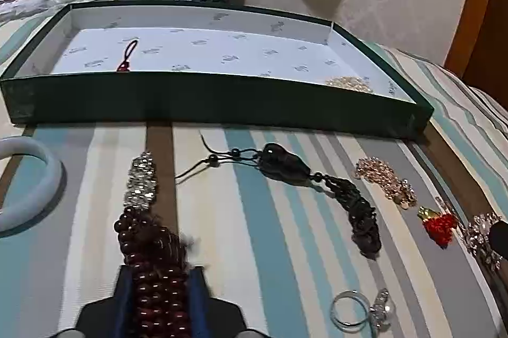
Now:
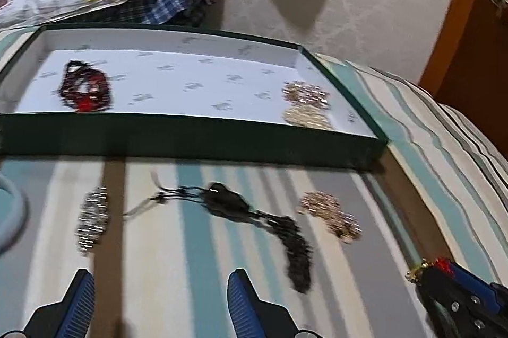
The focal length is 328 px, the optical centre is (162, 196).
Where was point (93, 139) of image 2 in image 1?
[132, 104]
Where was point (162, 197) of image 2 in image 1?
[214, 159]
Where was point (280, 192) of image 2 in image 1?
[333, 157]
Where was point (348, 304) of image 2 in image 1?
[414, 270]
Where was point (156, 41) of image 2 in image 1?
[187, 17]
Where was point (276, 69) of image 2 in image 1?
[309, 46]
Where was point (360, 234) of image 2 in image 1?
[416, 201]
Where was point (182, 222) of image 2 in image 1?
[238, 186]
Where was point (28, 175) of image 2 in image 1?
[63, 142]
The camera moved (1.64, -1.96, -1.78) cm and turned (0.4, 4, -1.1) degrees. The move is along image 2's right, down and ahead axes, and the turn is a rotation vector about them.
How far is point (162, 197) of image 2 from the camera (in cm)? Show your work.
Same point in image 1: (214, 159)
Lens distortion: small
Corrected for the turn = (214, 159) rotated by (-0.4, -4, 1.1) degrees = (191, 162)
Disparity in y = 162 - 197 = -35 px
Pixels from centre = 162 - 196 = -34 px
Depth = (focal length * move down - pixels from centre * move ahead) / disparity = (328 * (-1.96) - (-34) * (-1.78)) / (-35) = (-642.88 - 60.52) / (-35) = -703.4 / (-35) = 20.1 cm
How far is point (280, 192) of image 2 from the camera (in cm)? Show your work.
Same point in image 1: (333, 157)
Lens distortion: too large to triangulate
Depth by eye ≈ 21.9 cm
